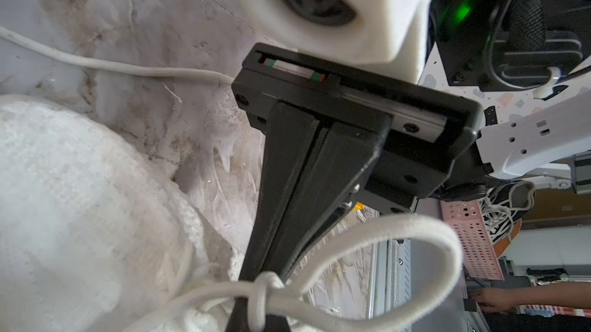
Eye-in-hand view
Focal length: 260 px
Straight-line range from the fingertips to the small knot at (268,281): 1.2 cm.
